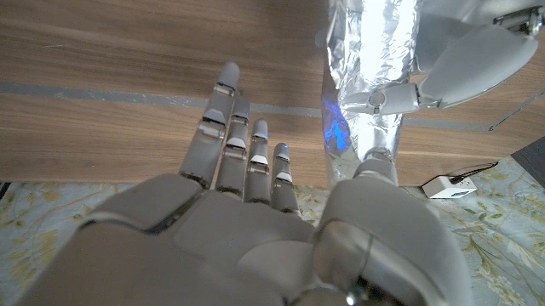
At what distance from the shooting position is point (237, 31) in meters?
0.247

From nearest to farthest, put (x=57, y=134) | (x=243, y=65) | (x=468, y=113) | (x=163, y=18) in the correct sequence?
(x=163, y=18) < (x=243, y=65) < (x=57, y=134) < (x=468, y=113)

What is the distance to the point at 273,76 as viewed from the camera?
30.0cm

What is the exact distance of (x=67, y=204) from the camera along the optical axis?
438 millimetres

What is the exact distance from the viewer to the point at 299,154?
464mm

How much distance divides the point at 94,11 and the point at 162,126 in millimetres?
168

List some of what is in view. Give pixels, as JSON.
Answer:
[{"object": "foil", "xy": [375, 59]}]

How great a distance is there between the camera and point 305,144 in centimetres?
43.6

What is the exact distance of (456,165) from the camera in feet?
1.949

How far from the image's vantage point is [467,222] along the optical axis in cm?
60.0

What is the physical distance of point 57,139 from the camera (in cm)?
34.8

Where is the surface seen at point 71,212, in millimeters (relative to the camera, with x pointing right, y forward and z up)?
(-468, 431, -111)

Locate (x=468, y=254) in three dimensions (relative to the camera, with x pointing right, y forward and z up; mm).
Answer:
(496, 488, -227)

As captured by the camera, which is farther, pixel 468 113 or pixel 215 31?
pixel 468 113

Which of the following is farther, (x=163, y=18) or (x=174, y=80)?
(x=174, y=80)

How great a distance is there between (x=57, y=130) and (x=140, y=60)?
225 mm

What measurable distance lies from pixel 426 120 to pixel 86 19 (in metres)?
0.593

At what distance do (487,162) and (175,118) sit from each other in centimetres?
89.8
